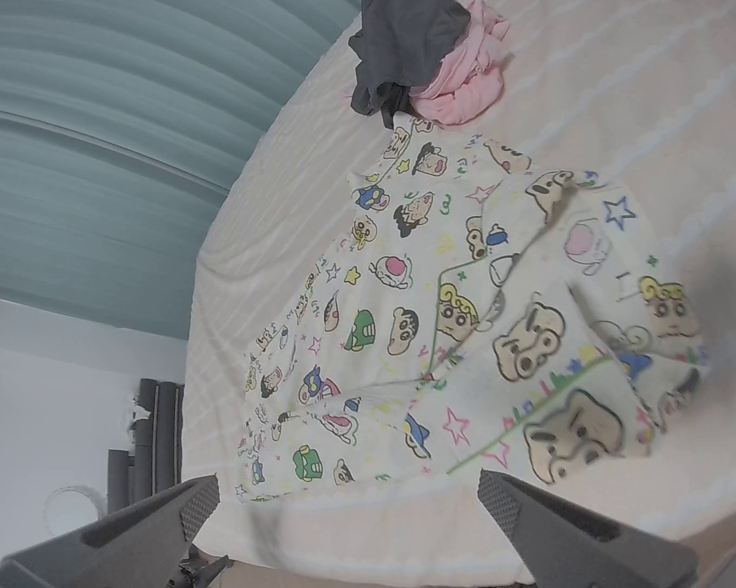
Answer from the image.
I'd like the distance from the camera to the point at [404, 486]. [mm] Approx. 219mm.
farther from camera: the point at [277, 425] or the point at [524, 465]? The point at [277, 425].
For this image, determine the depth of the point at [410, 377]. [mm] Approx. 247mm.
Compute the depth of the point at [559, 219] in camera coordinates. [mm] Approx. 204mm.
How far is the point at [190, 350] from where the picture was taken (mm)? Approx. 1003mm.
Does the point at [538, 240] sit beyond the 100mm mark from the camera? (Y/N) Y.
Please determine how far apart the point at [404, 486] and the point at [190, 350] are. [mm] Approx. 1099mm.
